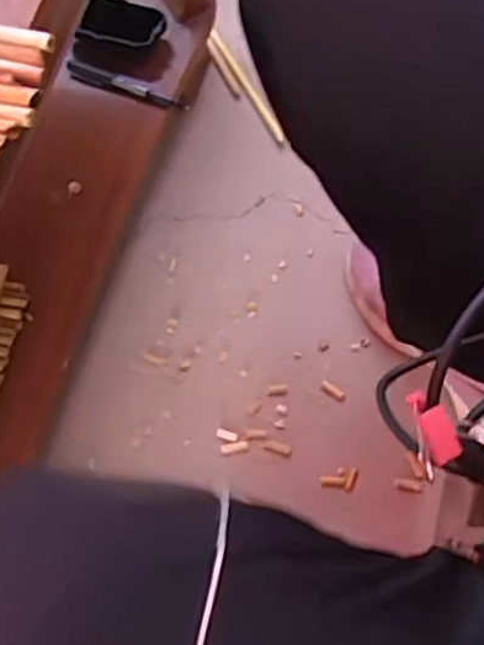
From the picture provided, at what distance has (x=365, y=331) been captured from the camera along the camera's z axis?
0.724 m

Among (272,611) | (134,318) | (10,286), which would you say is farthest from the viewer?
(134,318)

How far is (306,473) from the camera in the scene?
67.5 cm

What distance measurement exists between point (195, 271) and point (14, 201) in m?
0.192

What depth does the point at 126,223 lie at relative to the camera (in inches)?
29.35

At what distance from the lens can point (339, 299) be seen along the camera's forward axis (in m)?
0.743

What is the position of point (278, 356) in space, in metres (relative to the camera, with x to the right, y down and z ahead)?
(0.035, 0.032, 0.724)

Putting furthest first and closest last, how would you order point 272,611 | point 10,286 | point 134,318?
point 134,318
point 10,286
point 272,611

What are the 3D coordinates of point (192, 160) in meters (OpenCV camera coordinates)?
(-0.050, -0.164, 0.763)

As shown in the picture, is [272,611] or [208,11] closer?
[272,611]

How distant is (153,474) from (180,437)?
0.041 meters

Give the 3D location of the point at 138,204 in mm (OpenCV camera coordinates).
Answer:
(-104, -118, 756)

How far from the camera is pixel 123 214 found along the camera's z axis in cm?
74.2

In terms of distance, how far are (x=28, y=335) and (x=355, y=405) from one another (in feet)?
0.981

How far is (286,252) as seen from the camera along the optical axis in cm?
76.6

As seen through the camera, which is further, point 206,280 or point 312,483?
point 206,280

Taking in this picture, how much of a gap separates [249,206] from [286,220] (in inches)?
1.74

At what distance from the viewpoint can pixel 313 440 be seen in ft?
2.263

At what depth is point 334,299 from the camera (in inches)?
29.30

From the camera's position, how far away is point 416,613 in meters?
0.295

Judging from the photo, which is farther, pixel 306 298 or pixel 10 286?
pixel 306 298

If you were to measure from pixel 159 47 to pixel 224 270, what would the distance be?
249 mm

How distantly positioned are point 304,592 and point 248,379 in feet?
1.379
